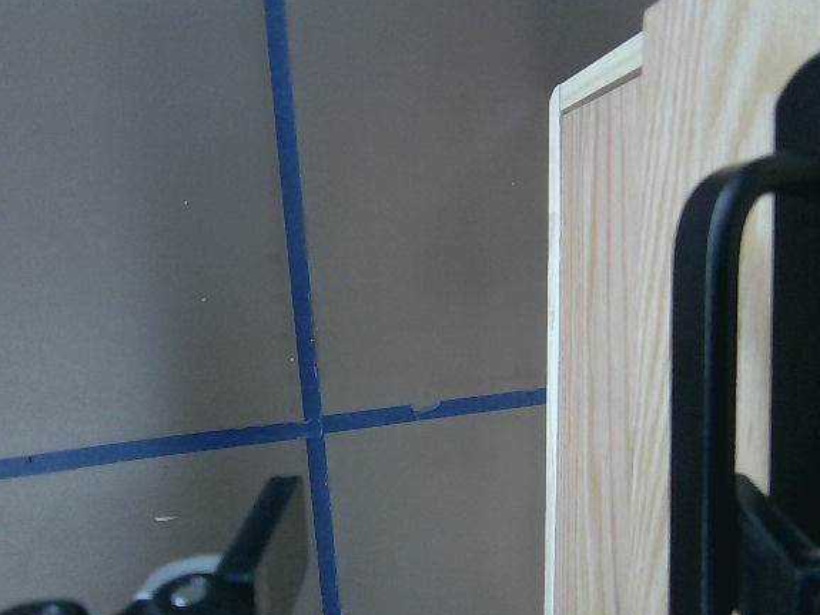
Operator: Should the gripper go up or down in the onboard camera view so it's aimed squarely at the long black metal bar handle?
Robot: Up.
Operator: My fingers vs the long black metal bar handle: how far apart, left to right, in cm? A rough figure will do. Write numbers in words.
Robot: Right: four centimetres.
